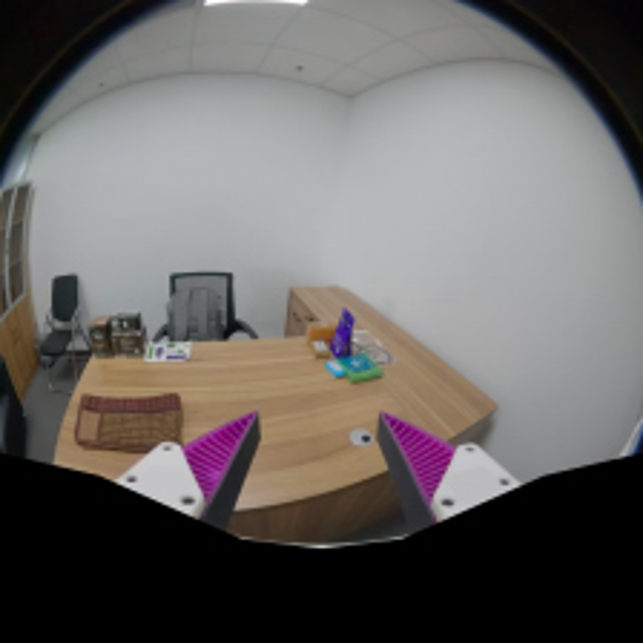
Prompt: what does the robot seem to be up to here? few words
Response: picking up or tidying tabletop items

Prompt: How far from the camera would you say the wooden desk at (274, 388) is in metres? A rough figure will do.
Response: 0.79 m

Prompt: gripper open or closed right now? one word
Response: open

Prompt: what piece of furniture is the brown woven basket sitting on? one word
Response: desk

